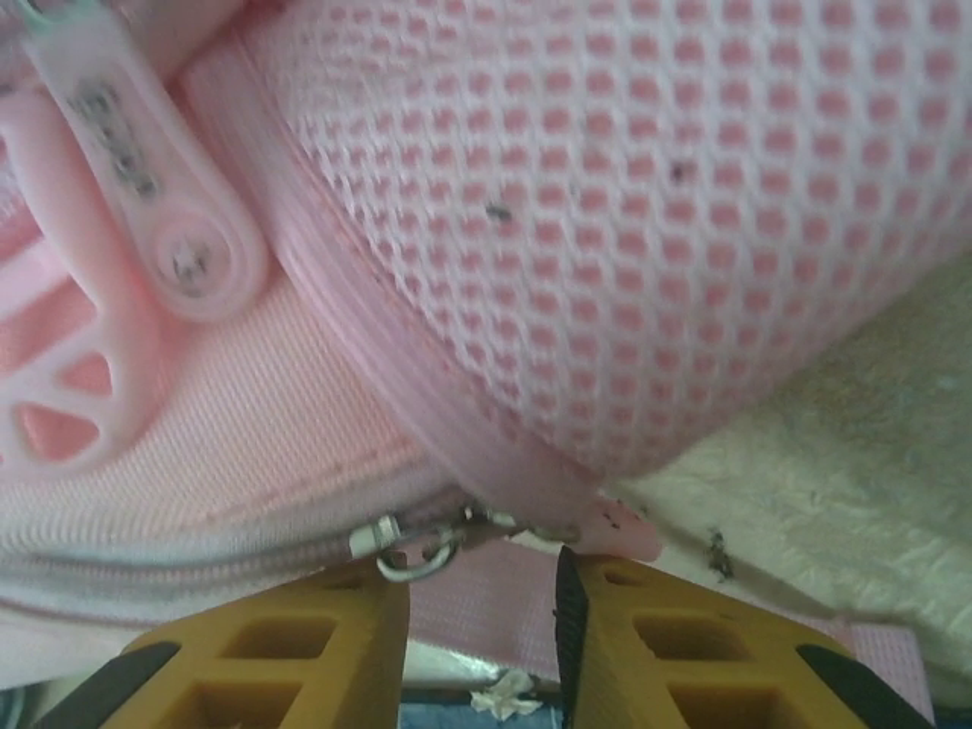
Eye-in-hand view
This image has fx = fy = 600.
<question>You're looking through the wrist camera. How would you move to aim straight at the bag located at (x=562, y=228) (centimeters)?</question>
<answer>Right 0.8 cm / up 5.6 cm.</answer>
